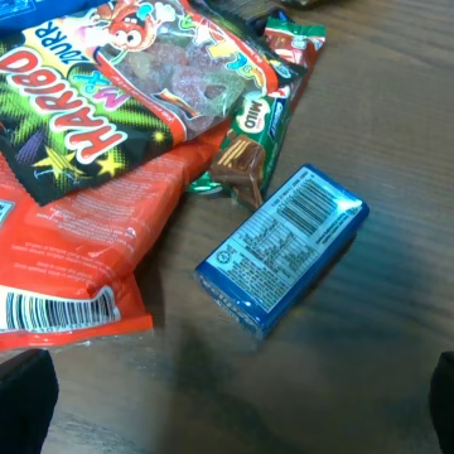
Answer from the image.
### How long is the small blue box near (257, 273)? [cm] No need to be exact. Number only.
8

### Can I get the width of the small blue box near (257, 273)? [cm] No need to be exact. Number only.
4

